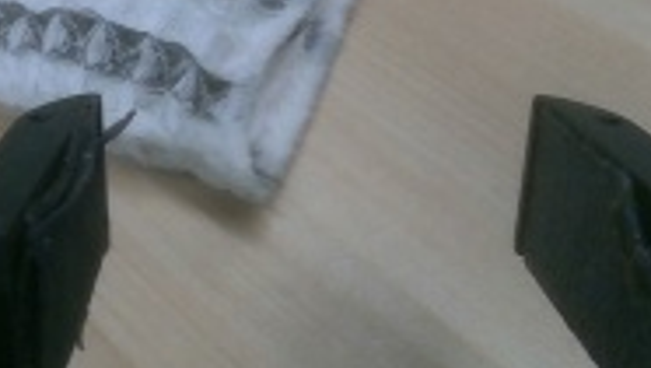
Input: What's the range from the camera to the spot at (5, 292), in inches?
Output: Estimated at 2.5 inches.
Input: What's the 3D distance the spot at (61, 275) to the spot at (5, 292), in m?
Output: Somewhere around 0.011 meters.
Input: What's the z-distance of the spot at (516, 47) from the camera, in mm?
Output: 165 millimeters from the camera.
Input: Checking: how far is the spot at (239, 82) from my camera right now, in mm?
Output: The depth is 152 millimeters.
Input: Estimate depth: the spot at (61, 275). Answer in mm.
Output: Approximately 75 millimeters.
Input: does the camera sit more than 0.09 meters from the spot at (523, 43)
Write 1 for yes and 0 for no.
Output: 1
